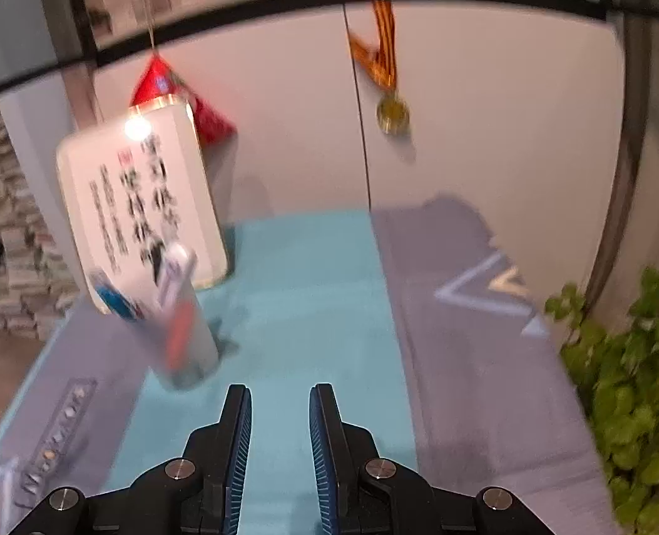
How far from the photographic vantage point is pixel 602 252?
29.24 inches

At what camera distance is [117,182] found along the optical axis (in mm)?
419

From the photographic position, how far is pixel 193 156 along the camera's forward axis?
1.427 feet

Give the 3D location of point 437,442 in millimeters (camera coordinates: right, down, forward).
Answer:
(85, 130, 264)

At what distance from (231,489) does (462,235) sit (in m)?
0.469

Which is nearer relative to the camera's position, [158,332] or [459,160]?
[158,332]

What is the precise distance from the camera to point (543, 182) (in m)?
0.675

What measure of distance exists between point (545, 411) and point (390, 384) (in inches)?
5.44

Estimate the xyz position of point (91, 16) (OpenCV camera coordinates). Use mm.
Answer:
(-461, -534, 554)

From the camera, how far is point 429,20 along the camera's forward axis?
53.6 centimetres

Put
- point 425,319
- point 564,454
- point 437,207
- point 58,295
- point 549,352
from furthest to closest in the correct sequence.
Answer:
point 58,295
point 437,207
point 425,319
point 549,352
point 564,454

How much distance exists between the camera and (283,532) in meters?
0.215

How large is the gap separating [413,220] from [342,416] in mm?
323

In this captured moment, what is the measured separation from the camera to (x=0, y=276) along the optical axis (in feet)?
3.415

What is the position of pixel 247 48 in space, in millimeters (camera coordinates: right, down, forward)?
(-131, -387, 588)

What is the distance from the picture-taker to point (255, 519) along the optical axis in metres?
0.223

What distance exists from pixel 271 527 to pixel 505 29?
29.40 inches

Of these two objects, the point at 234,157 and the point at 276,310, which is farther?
the point at 234,157

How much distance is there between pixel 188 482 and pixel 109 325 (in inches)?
16.71

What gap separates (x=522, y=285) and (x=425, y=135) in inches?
14.50

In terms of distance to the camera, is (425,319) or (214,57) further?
(214,57)

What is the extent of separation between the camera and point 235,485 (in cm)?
7.7

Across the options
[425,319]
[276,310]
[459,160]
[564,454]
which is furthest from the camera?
[459,160]
